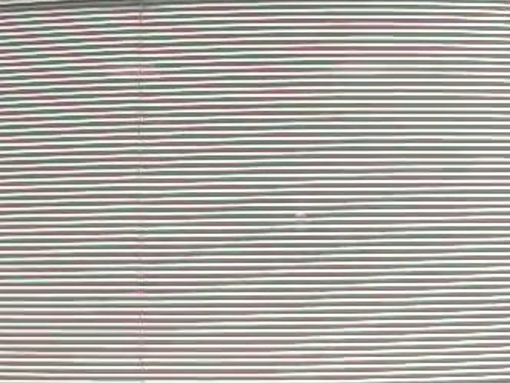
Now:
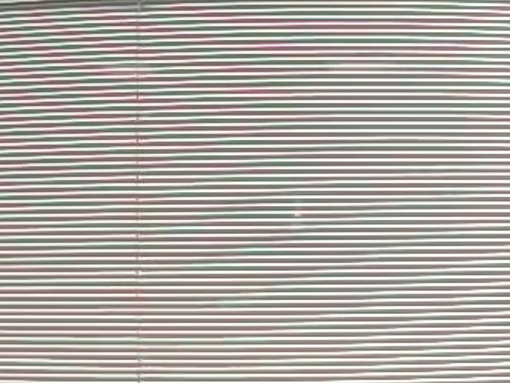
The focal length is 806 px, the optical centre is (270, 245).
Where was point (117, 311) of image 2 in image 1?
[126, 304]
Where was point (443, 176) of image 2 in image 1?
[437, 175]
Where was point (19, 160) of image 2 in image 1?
[32, 161]
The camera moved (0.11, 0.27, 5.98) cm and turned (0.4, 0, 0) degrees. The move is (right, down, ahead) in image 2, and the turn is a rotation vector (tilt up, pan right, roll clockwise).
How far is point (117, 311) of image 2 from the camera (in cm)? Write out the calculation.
Match in image 1: (126, 304)
Lens distortion: small
With the camera's turn undone = (126, 304) rotated by (-0.4, 0, 0) degrees = (126, 310)
Parallax in x = 126 - 117 = 9 px, too small to triangulate
Depth by eye: about 111.4 cm
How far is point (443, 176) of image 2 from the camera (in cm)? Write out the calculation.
Match in image 1: (437, 175)
Lens distortion: small
With the camera's turn undone = (437, 175) rotated by (-0.4, 0, 0) degrees = (437, 181)
Parallax in x = 437 - 443 = -6 px, too small to triangulate
Depth by eye: about 110.1 cm
